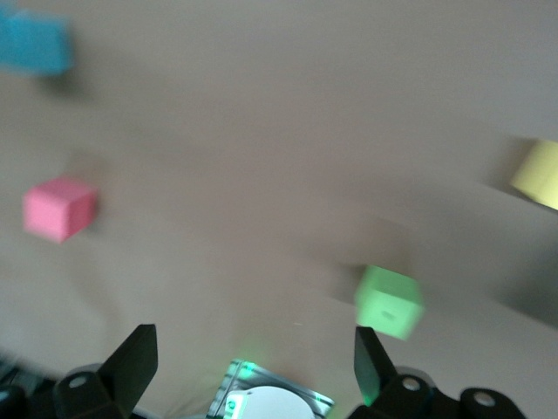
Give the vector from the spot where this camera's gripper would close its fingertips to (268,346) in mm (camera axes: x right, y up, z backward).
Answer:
(-11, -170, -408)

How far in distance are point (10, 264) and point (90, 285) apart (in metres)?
0.16

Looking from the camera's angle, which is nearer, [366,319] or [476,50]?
[476,50]

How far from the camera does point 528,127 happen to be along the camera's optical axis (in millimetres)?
368

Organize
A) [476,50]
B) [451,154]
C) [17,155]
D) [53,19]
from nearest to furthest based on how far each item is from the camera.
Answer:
1. [476,50]
2. [451,154]
3. [53,19]
4. [17,155]

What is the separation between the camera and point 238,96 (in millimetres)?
415

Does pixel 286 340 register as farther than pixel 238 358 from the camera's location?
No

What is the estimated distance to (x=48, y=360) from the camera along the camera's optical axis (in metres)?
0.71

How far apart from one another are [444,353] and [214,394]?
42.7 centimetres

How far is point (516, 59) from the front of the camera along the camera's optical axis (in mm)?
345

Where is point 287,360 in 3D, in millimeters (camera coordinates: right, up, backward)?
(10, -257, -577)

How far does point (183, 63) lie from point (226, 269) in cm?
29.6

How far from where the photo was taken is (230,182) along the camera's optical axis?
18.23 inches

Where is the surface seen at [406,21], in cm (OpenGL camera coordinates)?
(13.1, 19.8, -35.0)

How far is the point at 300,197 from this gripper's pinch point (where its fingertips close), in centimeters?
30.2

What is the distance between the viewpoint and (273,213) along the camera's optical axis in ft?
1.54

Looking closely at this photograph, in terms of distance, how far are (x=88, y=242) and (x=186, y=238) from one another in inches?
7.10

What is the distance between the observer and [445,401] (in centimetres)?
10.3

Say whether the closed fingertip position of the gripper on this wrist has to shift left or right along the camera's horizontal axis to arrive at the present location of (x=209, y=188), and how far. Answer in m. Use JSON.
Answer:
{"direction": "left", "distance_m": 0.089}

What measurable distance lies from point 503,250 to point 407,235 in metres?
0.12

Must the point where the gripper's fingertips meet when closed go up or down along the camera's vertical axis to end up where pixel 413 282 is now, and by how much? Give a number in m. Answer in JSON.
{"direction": "down", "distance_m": 0.038}

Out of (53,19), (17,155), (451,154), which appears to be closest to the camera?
(451,154)

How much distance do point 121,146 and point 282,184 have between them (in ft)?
0.77

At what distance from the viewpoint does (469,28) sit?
1.123ft

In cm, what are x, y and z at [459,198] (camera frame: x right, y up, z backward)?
(22.0, 1.5, -41.3)

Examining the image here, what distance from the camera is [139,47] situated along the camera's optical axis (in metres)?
0.41

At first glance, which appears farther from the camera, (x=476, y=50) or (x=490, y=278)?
(x=490, y=278)
